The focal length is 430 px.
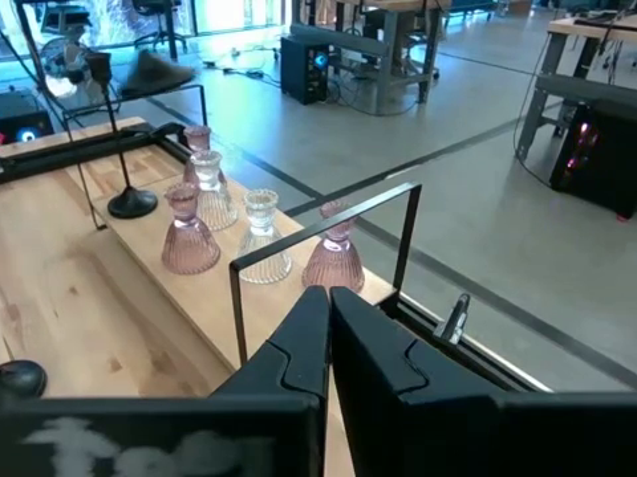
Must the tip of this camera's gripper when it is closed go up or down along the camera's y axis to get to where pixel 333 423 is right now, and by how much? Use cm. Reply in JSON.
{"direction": "down", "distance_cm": 15.2}

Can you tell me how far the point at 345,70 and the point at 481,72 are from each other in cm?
185.5

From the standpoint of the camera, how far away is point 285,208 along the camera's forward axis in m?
2.476

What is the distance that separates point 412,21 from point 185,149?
3395 mm

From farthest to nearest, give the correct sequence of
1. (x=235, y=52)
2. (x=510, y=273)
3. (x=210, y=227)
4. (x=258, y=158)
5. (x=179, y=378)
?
(x=235, y=52) → (x=258, y=158) → (x=510, y=273) → (x=210, y=227) → (x=179, y=378)

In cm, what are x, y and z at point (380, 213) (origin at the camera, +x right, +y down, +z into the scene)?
(33.2, -13.4, 239.0)

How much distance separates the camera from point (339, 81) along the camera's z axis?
4021 mm

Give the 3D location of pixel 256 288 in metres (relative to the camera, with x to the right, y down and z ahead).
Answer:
(-0.068, 0.054, 0.468)

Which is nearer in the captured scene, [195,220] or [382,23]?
[195,220]

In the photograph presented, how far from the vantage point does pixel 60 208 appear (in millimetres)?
663

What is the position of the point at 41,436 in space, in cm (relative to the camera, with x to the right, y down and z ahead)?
(-2.2, 1.6, 3.2)

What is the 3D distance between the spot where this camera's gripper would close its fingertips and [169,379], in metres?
0.362

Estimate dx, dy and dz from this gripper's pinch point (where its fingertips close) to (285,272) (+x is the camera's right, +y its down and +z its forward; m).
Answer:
(-0.041, 0.019, 0.373)

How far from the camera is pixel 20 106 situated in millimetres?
2251

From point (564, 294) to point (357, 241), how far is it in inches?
37.09

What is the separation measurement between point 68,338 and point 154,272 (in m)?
0.114

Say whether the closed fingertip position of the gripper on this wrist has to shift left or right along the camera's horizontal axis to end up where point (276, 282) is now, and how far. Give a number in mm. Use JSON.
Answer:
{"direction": "left", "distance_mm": 51}

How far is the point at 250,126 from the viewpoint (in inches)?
137.06

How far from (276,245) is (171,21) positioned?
220.00 inches

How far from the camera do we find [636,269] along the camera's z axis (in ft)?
6.983

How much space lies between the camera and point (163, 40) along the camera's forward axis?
521.7 cm

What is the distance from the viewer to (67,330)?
1.514ft

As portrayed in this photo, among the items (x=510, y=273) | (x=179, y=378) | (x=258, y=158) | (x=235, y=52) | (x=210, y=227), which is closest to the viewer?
(x=179, y=378)

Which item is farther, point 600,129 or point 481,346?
point 600,129

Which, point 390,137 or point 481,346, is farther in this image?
point 390,137

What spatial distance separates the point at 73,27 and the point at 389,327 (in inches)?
218.81

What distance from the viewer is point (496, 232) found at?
235.4 centimetres
